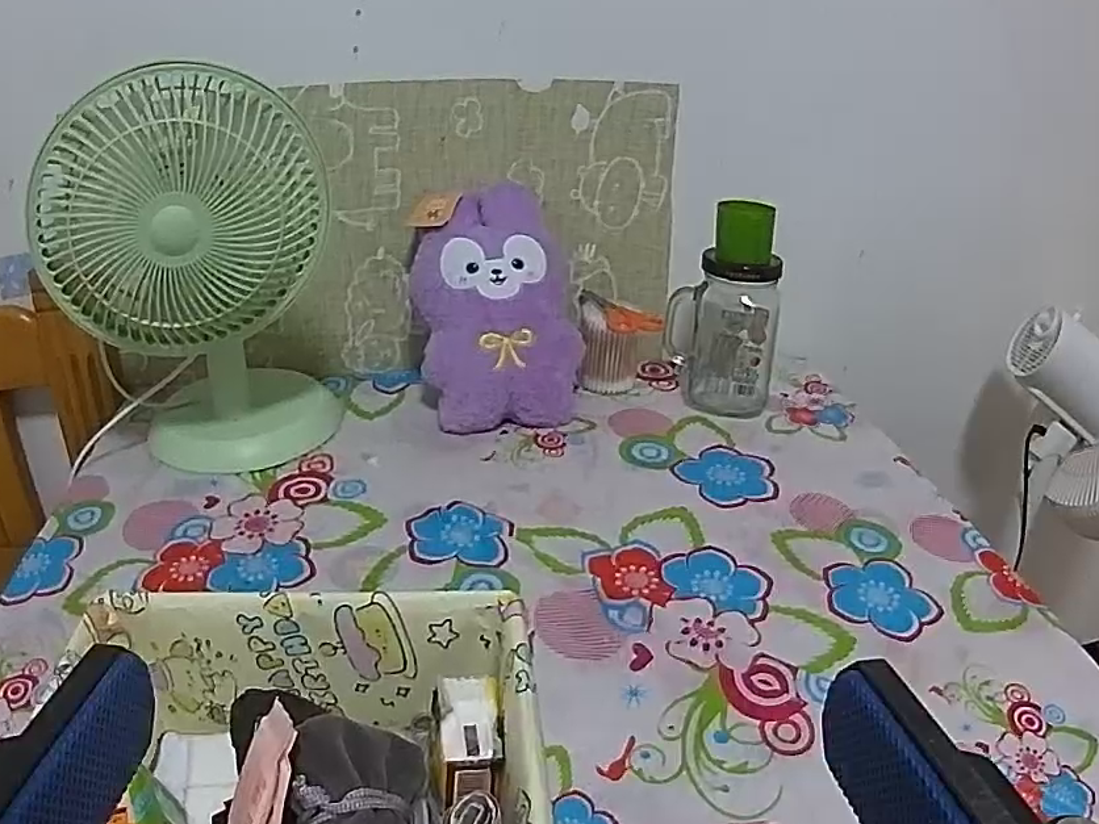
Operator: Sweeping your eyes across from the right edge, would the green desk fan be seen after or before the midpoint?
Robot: after
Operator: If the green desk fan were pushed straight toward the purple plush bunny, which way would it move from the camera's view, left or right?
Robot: right
